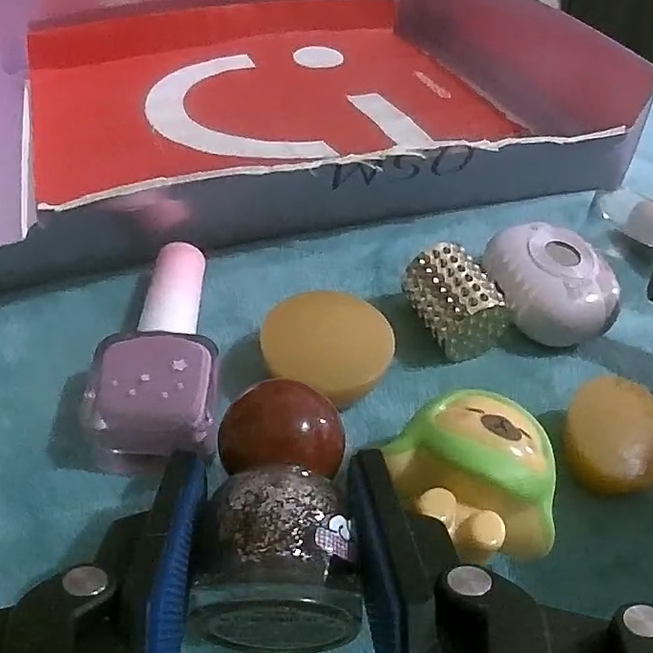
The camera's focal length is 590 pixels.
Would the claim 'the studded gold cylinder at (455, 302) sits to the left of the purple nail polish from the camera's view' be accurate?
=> no
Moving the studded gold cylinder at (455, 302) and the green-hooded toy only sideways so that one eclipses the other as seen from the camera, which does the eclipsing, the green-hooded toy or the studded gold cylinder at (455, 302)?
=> the green-hooded toy
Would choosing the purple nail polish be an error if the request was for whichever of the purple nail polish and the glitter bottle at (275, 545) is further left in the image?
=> no
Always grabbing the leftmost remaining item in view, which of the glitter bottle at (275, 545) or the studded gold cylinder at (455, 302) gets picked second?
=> the studded gold cylinder
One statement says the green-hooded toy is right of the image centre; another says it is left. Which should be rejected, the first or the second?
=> the second
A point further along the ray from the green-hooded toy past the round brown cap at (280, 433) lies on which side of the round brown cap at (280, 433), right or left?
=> left
